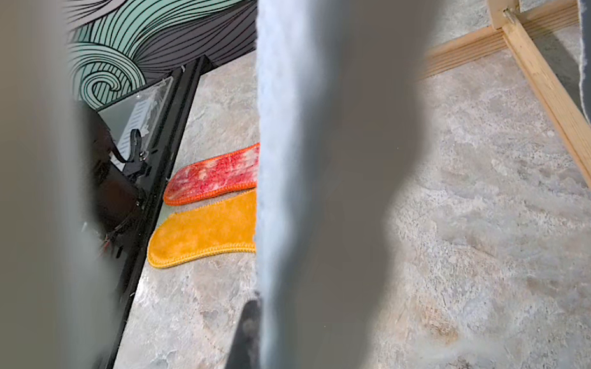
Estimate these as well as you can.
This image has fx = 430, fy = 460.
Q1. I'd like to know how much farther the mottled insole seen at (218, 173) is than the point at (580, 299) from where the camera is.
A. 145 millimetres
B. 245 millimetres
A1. B

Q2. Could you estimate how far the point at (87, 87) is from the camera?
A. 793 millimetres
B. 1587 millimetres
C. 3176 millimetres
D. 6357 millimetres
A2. A

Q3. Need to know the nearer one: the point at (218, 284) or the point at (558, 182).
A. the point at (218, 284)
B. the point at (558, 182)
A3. B

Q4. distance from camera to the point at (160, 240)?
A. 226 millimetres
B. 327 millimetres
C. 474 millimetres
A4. C

